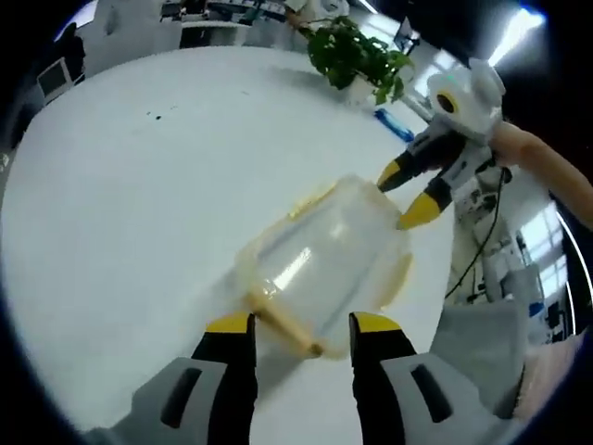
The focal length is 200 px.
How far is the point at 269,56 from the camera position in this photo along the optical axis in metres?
0.638

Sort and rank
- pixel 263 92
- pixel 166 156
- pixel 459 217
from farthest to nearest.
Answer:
pixel 459 217 > pixel 263 92 > pixel 166 156

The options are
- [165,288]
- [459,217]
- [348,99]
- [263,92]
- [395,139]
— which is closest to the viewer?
[165,288]

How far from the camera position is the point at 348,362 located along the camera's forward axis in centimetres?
17.3

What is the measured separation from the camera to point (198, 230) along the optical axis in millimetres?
184

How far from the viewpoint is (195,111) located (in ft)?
0.887

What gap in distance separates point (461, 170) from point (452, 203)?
0.544 metres

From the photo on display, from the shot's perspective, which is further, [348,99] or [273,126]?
[348,99]

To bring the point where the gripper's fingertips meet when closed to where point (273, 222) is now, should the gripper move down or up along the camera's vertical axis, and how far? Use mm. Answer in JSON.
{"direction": "up", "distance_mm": 50}

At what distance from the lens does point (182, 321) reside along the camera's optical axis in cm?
13.5

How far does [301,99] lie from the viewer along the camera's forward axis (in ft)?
1.443

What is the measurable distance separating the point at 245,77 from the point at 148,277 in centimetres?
52.8

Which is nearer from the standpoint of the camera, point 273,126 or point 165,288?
point 165,288

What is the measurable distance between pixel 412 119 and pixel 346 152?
105.9 cm

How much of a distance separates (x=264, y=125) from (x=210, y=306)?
29.8cm

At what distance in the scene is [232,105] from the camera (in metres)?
0.317

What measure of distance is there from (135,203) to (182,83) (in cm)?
34.6

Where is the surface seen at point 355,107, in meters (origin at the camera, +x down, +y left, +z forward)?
(-0.393, -0.178, 0.569)

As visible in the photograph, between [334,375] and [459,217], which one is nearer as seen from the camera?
[334,375]

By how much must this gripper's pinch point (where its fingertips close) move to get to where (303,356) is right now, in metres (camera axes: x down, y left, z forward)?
(0.080, -0.003, 0.036)

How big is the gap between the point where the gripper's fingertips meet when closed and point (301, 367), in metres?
0.095

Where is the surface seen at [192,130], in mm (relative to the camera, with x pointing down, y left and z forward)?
(-144, 172, 247)

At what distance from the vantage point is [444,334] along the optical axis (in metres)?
0.245

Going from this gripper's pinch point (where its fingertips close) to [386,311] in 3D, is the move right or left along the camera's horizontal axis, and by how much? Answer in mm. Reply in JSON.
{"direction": "right", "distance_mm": 113}

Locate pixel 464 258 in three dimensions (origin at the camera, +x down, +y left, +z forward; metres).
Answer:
(0.477, -2.193, 1.965)

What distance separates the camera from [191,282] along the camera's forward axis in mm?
156

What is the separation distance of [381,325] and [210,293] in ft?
0.481
